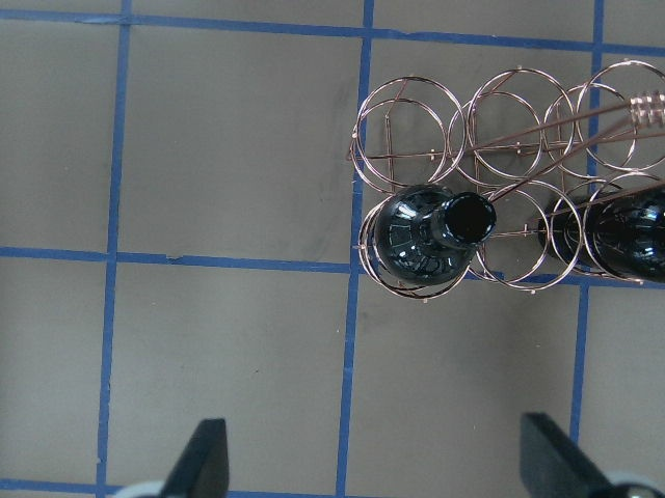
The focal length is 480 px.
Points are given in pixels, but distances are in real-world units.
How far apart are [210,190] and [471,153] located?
26.5cm

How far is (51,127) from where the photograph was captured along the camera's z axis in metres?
0.477

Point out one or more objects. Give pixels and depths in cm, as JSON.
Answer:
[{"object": "basket", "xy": [642, 105], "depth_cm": 17.6}]

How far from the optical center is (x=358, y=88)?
1.579ft

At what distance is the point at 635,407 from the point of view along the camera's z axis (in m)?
0.492

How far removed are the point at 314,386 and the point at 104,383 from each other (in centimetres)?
21.2

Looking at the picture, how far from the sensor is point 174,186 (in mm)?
480

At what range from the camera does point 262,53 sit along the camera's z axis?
18.84 inches

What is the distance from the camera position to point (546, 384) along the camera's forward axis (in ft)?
1.607

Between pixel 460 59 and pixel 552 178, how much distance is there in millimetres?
152

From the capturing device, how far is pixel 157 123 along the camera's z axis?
479 mm

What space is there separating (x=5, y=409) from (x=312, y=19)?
50.1 centimetres

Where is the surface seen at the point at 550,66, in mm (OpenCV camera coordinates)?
(214, -181, 484)

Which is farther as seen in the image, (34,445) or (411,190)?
(34,445)

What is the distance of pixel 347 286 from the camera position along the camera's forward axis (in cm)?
48.5

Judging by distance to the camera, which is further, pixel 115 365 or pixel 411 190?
pixel 115 365

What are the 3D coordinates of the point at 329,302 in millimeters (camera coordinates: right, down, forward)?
(-9, 57, 485)
